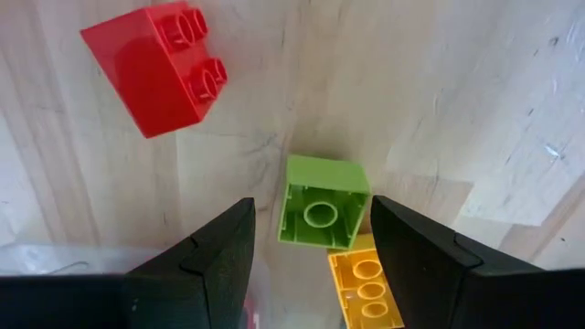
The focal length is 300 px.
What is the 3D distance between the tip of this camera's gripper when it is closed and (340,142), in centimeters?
3.4

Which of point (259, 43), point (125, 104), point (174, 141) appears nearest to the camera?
point (125, 104)

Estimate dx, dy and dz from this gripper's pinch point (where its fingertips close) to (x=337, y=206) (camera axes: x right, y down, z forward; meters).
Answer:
(0.009, 0.000, 0.015)

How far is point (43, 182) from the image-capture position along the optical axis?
0.459ft

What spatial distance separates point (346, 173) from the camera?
0.383 feet

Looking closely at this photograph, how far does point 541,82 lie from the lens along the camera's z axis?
0.364 feet

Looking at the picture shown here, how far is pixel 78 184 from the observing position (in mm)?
140

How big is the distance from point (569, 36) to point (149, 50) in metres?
0.14

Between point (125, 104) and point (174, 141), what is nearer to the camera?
point (125, 104)

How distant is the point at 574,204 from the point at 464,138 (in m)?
0.07

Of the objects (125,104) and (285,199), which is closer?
(125,104)

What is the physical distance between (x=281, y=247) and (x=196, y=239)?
3.65 inches

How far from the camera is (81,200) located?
14.5cm

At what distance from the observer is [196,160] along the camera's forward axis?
0.432 feet

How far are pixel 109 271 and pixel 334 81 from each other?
0.17 metres

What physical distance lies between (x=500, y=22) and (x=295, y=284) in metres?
0.16

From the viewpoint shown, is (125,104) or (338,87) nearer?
(125,104)

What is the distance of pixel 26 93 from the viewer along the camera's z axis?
4.61 inches

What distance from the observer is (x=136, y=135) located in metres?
0.13

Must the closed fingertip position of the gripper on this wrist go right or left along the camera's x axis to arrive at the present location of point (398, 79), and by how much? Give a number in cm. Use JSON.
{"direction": "right", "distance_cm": 3.0}

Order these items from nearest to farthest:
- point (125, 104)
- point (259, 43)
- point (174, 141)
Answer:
point (125, 104)
point (259, 43)
point (174, 141)

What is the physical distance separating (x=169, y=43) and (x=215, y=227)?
5.1 cm

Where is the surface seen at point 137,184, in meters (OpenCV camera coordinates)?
(-0.072, 0.010, 0.139)

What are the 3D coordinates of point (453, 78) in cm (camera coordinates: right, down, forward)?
(6.1, -3.2, 11.1)

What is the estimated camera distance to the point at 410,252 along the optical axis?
7.8 cm

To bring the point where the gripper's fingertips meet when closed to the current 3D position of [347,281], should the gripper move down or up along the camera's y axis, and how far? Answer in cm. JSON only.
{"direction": "down", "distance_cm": 3.8}

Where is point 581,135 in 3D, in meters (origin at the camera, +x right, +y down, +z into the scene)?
(0.121, -0.011, 0.122)
